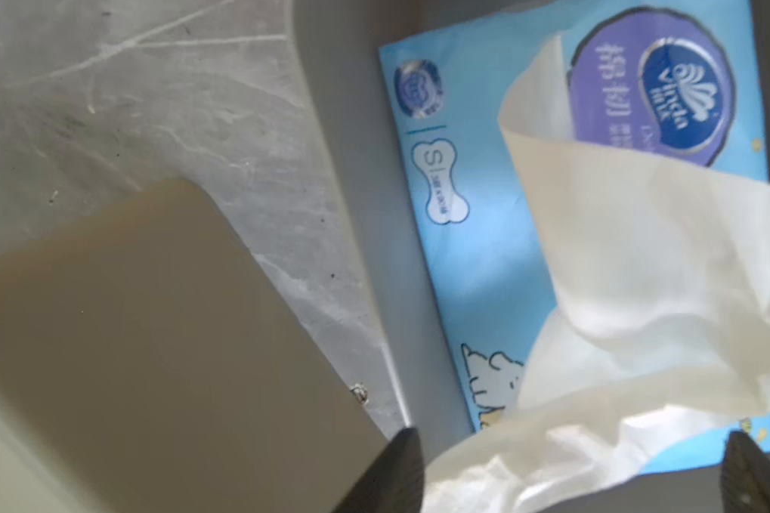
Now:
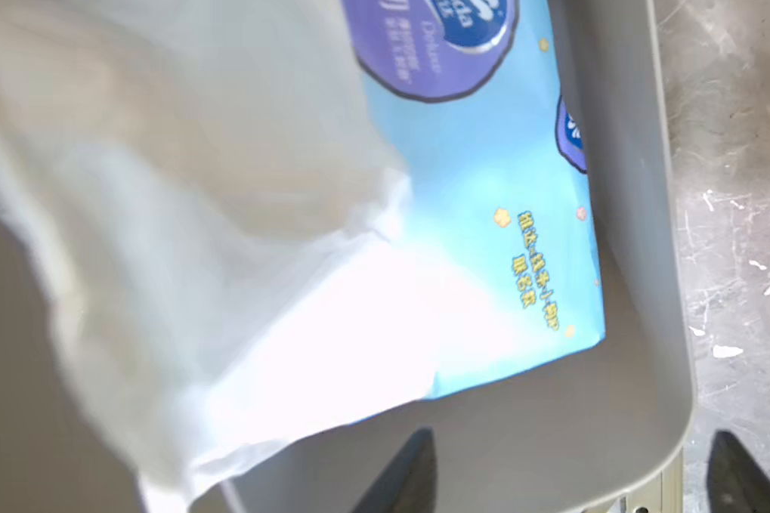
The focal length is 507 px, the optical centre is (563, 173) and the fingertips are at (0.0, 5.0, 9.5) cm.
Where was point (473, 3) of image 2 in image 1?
[689, 105]
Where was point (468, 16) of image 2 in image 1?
[683, 118]
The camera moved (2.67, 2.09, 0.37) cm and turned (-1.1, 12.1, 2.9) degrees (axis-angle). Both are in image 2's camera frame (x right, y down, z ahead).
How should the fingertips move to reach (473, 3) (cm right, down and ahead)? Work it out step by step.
In image 1: (689, 105)
Lens distortion: small
With the camera's turn undone = (689, 105) rotated by (1.1, -12.1, -2.9) degrees = (576, 94)
Disparity in x = 576 - 473 = 103 px
Pixels from centre = 576 - 563 = 13 px
Depth = (focal length * move right - pixels from centre * move ahead) / disparity = (507 * 2.67 - 13 * 0.37) / 103 = (1353.69 - 4.81) / 103 = 1348.88 / 103 = 13.1 cm
Right of the camera: about -2.3 cm
Down from the camera: about -4.1 cm
Offset = (right, down, depth) - fingertips = (-2.3, -4.1, 13.1) - (0.0, 5.0, 9.5) = (-2.3, -9.1, 3.6) cm
Between the fingers? no
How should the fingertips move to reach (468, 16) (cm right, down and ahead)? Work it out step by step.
In image 1: (683, 118)
Lens distortion: small
With the camera's turn undone = (683, 118) rotated by (1.1, -12.1, -2.9) degrees = (571, 106)
Disparity in x = 571 - 468 = 103 px
Pixels from centre = 571 - 563 = 8 px
Depth = (focal length * move right - pixels from centre * move ahead) / disparity = (507 * 2.67 - 8 * 0.37) / 103 = (1353.69 - 2.96) / 103 = 1350.73 / 103 = 13.1 cm
Right of the camera: about -2.5 cm
Down from the camera: about -3.8 cm
Offset = (right, down, depth) - fingertips = (-2.5, -3.8, 13.1) - (0.0, 5.0, 9.5) = (-2.5, -8.8, 3.6) cm
Between the fingers? no
